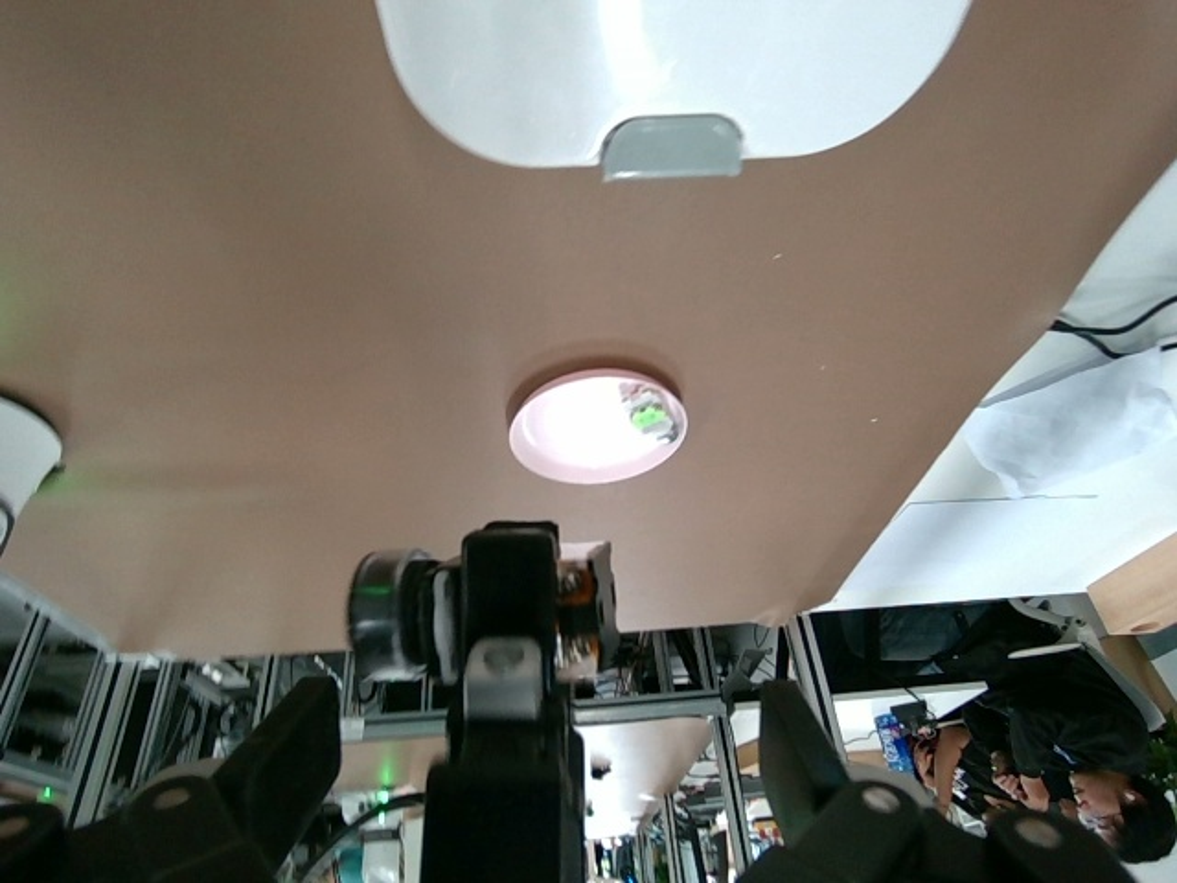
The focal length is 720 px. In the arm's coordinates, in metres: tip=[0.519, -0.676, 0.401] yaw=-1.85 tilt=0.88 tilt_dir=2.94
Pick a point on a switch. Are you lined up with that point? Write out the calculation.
Switch: pixel (583, 593)
Going straight down, the gripper lands at: (514, 119)
Offset right in the picture ≈ 0.013 m
Offset up in the picture ≈ -0.106 m
Picture right, in the arm's axes = (cos(yaw), sin(yaw)) = (cos(-1.85), sin(-1.85)) = (-0.276, -0.961)
Picture up, in the arm's axes = (-sin(yaw), cos(yaw)) = (0.961, -0.276)
Move = offset right × picture right + offset up × picture up = 0.013 × (-0.276, -0.961) + (-0.106) × (0.961, -0.276) = (-0.105, 0.017) m
New position = tip + move = (0.519, -0.676) + (-0.105, 0.017) = (0.414, -0.659) m
Length of the move = √((-0.105)² + 0.017²) = 0.106 m
Lined up (within 0.02 m)? 0.106 ≥ 0.02, so no
